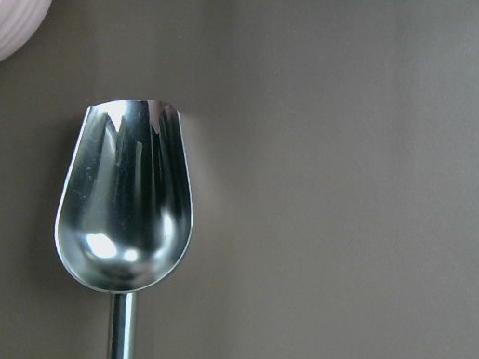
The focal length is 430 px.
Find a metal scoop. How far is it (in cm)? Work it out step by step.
Position in the image: (123, 226)
Opposite edges: (57, 247), (167, 274)
Apparent span = sqrt((167 - 57)^2 + (274 - 247)^2) = 113 px
Real span: about 8.0 cm
Depth = focal length * real span / apparent span = 430 * 8.0 / 113 = 30.4 cm
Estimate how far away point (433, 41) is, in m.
0.340
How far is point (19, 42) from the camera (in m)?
0.292
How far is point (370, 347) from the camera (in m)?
0.349
